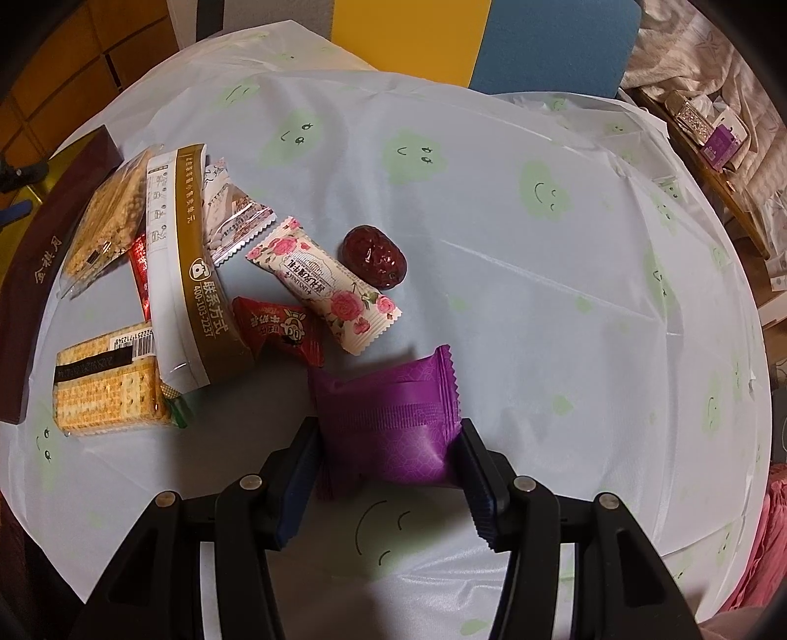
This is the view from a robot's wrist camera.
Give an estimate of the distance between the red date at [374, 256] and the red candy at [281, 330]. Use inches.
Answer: Approx. 2.0 inches.
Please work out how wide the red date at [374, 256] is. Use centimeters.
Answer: Approx. 2.2 centimeters.
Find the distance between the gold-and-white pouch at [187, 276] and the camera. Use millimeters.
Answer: Approx. 109 millimeters.
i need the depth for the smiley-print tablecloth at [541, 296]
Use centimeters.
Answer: Approx. 14.5 centimeters.
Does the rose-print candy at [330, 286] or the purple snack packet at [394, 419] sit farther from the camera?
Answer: The rose-print candy.
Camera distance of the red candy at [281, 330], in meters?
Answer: Approx. 0.114 meters.
